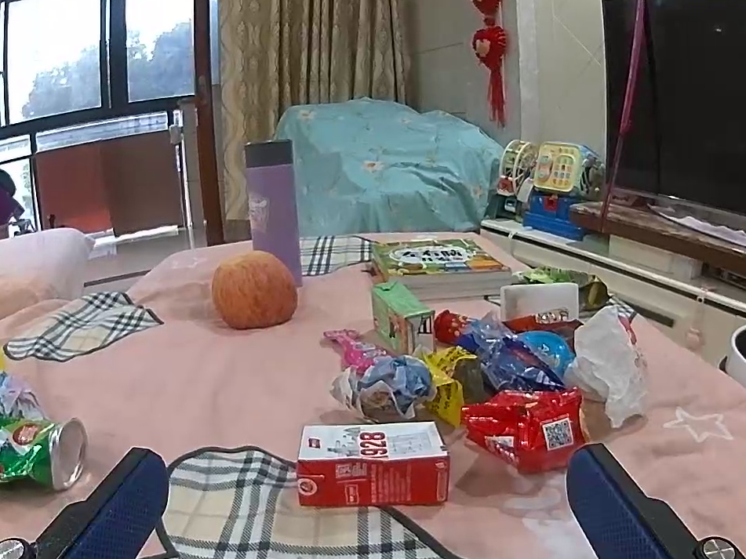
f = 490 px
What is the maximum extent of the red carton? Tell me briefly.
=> Roughly 86mm.
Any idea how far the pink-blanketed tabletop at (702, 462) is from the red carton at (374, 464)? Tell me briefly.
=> Just about 229mm.
